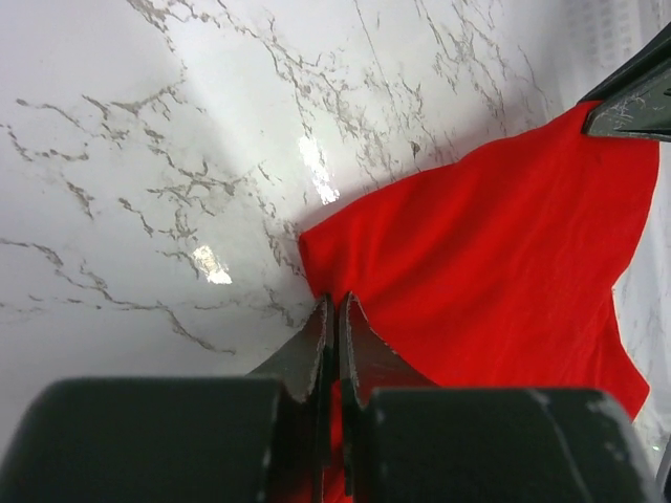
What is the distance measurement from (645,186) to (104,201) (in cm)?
29.2

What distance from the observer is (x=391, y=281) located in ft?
0.529

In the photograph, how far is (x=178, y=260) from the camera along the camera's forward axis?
0.120 metres

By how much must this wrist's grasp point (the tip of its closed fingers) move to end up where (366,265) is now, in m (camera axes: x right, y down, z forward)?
(0.011, -0.014, 0.005)

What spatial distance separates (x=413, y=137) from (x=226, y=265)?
9.9 centimetres

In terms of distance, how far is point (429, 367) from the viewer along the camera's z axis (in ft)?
0.557

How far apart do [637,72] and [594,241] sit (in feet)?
0.309

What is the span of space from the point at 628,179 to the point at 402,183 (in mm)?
167

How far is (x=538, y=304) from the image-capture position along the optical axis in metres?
0.223

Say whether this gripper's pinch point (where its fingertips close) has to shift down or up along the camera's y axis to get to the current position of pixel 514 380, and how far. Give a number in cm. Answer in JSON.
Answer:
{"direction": "down", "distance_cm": 4.9}

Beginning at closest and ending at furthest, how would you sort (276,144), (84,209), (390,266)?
1. (84,209)
2. (276,144)
3. (390,266)

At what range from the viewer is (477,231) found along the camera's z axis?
0.595ft

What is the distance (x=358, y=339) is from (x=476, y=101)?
15.7 centimetres

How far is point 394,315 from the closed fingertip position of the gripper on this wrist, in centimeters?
2.6

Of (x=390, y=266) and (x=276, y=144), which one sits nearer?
(x=276, y=144)

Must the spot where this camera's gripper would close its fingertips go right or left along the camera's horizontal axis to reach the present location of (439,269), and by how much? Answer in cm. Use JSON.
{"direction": "right", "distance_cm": 4.3}

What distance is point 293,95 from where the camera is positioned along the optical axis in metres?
0.139

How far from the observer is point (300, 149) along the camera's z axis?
5.63 inches

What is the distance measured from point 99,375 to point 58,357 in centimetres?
1.2

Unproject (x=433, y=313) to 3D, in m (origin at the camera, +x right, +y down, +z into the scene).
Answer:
(0.039, 0.025, 0.173)

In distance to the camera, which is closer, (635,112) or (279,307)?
(279,307)

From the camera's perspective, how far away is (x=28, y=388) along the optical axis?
0.326ft

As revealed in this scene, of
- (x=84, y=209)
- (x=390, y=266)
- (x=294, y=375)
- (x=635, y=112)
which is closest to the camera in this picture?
(x=294, y=375)

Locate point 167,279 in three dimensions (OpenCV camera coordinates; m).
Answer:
(-0.050, 0.007, 0.118)

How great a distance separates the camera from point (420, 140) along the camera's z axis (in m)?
0.181

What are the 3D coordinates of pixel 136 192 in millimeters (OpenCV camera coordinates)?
(-56, -17, 111)

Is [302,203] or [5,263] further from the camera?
[302,203]
